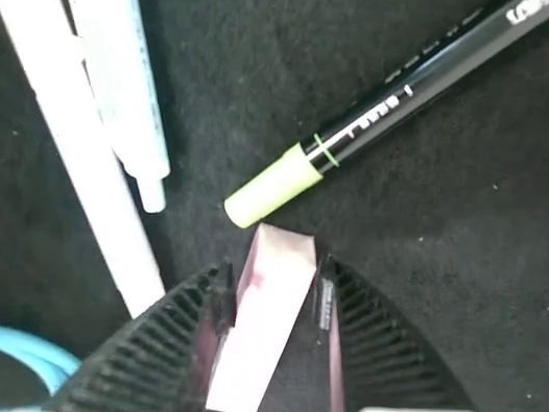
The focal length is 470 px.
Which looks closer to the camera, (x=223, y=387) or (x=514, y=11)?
(x=514, y=11)

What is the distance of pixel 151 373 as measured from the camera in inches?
3.61

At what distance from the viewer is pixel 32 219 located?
0.138 meters

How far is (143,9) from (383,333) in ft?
0.303

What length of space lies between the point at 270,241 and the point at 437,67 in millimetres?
62

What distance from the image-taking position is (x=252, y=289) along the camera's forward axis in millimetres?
130

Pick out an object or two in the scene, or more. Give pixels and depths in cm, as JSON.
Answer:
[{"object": "pink strip", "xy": [265, 335], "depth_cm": 13.6}, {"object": "black marker", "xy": [431, 86], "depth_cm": 11.1}]

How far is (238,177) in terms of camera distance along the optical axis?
0.425 ft

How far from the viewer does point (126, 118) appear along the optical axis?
12.2 cm

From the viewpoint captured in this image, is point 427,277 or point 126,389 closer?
point 126,389

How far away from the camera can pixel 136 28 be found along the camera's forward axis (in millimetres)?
114

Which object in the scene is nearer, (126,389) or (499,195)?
(126,389)

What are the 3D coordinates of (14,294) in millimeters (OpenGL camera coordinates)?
(-82, -28, -150)

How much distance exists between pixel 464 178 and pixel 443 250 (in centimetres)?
2.2

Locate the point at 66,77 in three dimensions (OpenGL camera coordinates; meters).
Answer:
(-0.052, 0.032, -0.119)

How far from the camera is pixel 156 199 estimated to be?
0.436ft

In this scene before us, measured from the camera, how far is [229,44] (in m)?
0.114

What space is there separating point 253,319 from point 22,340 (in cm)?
8.3
